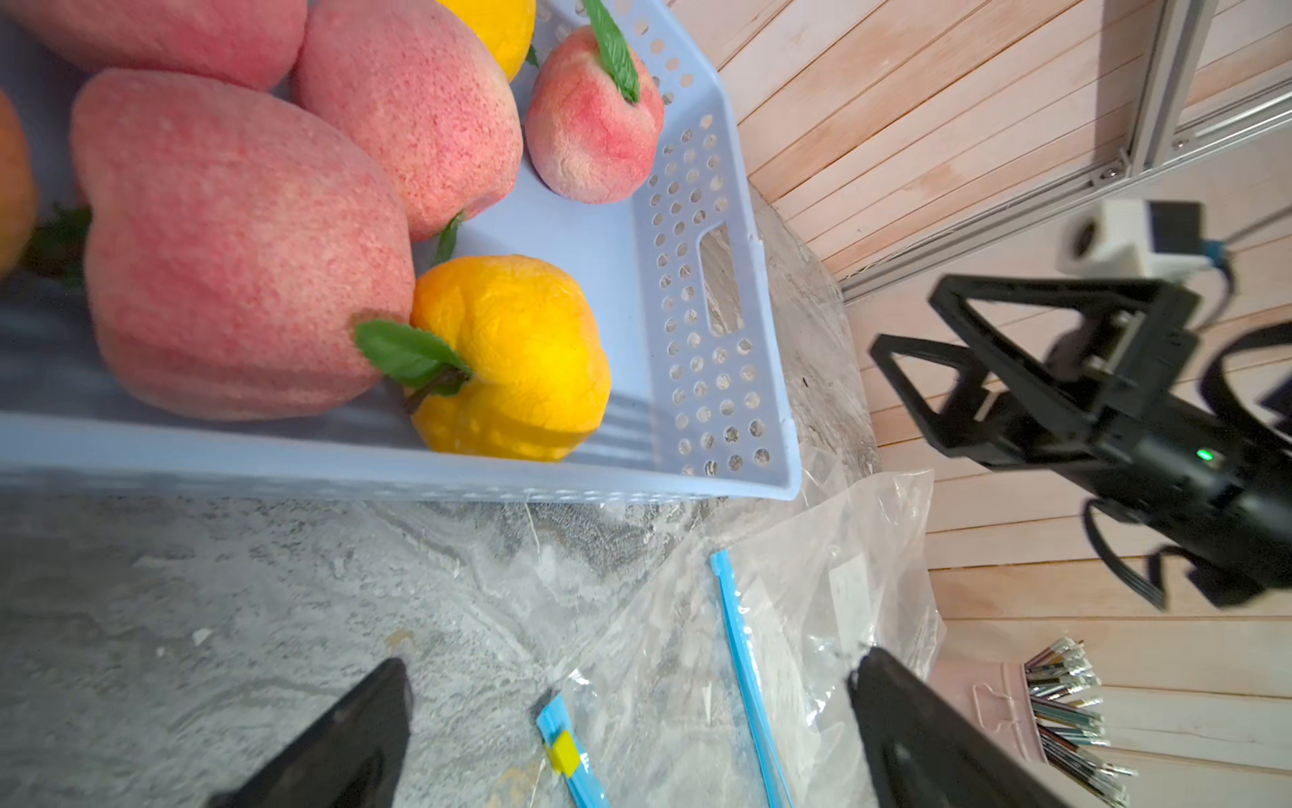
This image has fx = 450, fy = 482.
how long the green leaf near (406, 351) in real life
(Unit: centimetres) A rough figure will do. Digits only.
3
